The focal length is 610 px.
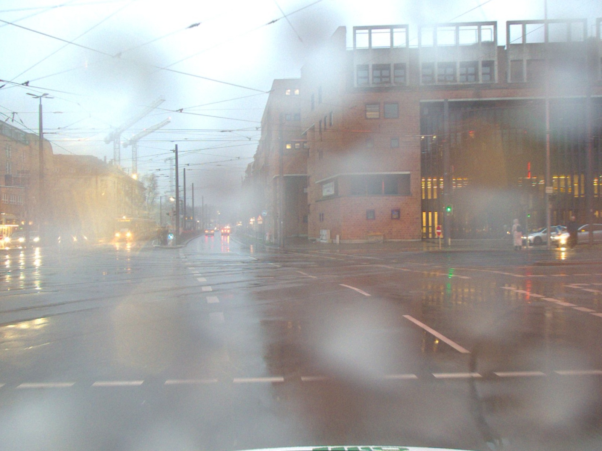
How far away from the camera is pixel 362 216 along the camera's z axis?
2314 inches

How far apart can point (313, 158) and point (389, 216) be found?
18.3 meters

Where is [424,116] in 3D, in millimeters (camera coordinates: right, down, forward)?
(11968, -10058, 58352)

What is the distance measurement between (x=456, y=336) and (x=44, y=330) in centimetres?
624

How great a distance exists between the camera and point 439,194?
57.7 m

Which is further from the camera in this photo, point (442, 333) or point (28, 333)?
point (28, 333)

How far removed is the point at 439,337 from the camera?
27.9 feet

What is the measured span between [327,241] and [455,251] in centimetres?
3086

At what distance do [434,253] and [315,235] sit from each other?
41.5 metres

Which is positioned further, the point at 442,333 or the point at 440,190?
the point at 440,190

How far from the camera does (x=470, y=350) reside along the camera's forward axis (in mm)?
7752

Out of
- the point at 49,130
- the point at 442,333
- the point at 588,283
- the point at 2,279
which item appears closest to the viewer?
the point at 442,333

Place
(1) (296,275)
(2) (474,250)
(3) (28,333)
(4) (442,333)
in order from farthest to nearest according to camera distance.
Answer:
(2) (474,250) > (1) (296,275) > (3) (28,333) > (4) (442,333)

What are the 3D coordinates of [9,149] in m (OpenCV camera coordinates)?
(-11.59, -2.91, 24.72)

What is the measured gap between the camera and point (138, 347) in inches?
316

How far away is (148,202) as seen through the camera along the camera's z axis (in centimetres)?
4969

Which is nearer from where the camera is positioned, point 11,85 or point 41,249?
point 11,85

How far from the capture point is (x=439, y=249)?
112ft

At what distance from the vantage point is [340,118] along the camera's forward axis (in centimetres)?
5905

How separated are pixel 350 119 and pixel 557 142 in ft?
91.8

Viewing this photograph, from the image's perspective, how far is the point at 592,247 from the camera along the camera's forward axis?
34009mm

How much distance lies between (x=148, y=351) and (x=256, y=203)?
6419cm

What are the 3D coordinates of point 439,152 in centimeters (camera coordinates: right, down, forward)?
(1327, -669, 5750)
